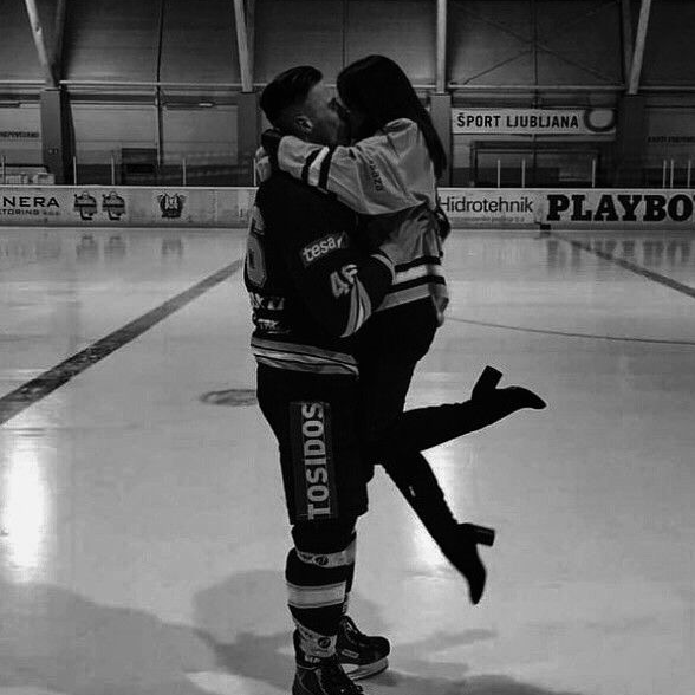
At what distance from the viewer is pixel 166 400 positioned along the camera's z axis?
6.72 meters

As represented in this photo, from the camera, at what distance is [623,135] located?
3189 centimetres

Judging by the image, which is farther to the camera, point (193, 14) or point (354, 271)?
point (193, 14)

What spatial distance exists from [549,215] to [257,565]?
23055 mm

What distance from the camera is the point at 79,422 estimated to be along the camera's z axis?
239 inches

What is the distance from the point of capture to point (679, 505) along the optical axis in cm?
460

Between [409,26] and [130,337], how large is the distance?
25.1 meters

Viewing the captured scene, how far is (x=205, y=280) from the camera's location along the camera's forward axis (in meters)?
14.0

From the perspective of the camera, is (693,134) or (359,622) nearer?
(359,622)

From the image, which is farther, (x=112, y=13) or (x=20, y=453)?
(x=112, y=13)

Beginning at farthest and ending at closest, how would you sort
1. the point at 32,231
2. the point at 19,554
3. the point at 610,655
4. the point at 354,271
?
the point at 32,231, the point at 19,554, the point at 610,655, the point at 354,271

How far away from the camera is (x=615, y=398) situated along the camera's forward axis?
6.82m

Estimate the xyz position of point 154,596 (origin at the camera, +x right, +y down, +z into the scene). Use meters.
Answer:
(-0.60, 0.78, 3.57)

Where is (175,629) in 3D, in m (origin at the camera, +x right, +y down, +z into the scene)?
(-0.50, 0.82, 3.31)

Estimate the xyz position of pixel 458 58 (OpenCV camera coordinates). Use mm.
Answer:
(3101, -8110, 32200)

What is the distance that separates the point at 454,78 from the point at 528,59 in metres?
2.17

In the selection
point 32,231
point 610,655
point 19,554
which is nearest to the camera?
point 610,655

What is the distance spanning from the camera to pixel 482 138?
32.1m

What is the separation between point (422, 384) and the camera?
7.25 meters

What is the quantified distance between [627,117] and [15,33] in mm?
17295

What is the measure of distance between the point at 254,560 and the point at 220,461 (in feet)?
4.60

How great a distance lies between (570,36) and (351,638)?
103 ft

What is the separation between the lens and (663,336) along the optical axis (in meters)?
9.49
